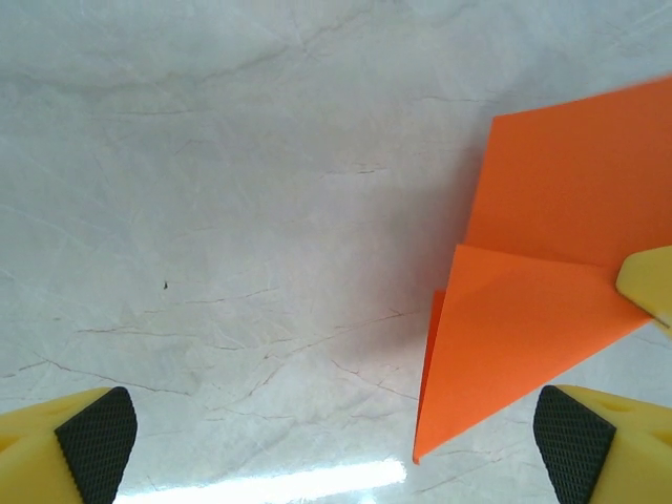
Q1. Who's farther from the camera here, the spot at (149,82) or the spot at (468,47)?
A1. spot at (468,47)

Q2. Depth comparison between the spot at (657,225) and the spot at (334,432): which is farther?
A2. spot at (334,432)

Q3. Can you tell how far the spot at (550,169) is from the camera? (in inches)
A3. 7.7

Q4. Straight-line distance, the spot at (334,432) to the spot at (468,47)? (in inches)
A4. 9.4

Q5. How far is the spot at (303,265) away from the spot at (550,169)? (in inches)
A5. 5.1

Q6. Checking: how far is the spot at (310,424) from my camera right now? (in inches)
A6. 8.2

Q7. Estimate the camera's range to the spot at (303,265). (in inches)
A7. 8.3

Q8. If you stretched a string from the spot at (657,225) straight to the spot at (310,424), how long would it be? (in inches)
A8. 7.1

